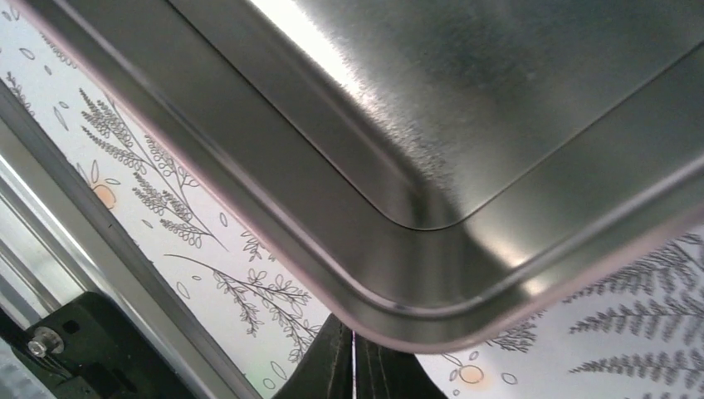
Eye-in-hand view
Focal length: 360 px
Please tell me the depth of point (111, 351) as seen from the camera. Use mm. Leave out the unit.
167

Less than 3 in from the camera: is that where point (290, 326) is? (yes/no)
No.

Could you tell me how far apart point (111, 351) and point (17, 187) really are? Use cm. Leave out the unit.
8

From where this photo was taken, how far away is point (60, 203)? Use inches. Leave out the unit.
6

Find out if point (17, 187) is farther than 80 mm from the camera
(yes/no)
Yes.

